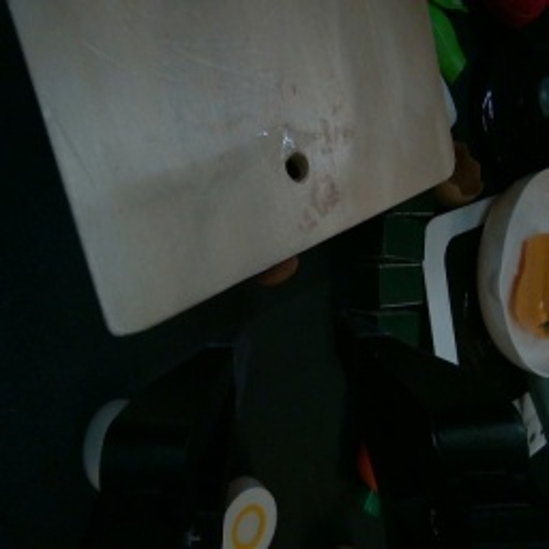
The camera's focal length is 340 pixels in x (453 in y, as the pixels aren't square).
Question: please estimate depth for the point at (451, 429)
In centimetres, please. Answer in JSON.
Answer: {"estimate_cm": 7.1}

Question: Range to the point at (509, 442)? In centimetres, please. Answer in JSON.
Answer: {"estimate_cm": 7.0}

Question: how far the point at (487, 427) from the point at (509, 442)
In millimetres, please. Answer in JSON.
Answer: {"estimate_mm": 5}

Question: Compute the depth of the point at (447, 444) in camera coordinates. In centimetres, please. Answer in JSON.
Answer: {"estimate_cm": 7.0}

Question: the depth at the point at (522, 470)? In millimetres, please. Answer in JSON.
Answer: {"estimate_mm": 70}

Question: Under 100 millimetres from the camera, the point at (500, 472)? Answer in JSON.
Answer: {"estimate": true}

